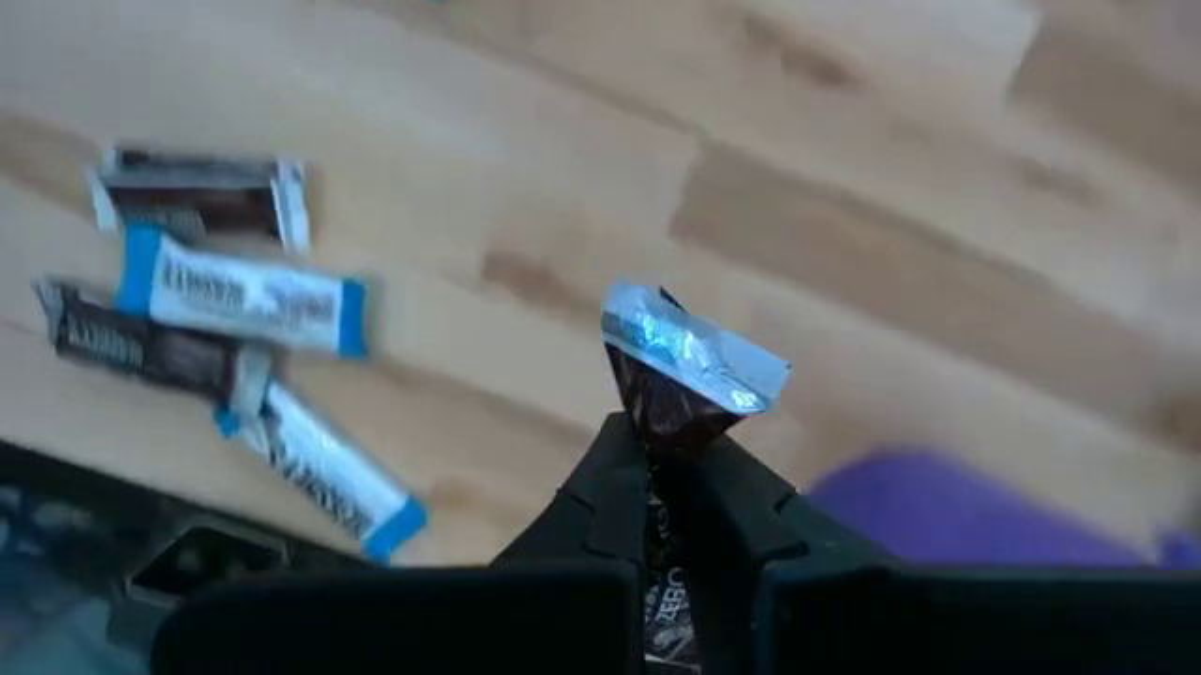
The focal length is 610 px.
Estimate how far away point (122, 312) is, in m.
0.232
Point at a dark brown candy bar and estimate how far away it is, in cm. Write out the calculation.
Location: (194, 362)
Edge pixels: (45, 312), (266, 386)
Size in pixels = sqrt((266 - 45)**2 + (386 - 312)**2) = 233 px
Actual size ~ 9.0 cm
Distance from the camera = focal length * actual size / size in pixels = 610 * 9.0 / 233 = 23.6 cm
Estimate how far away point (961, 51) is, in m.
0.233
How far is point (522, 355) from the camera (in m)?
0.255
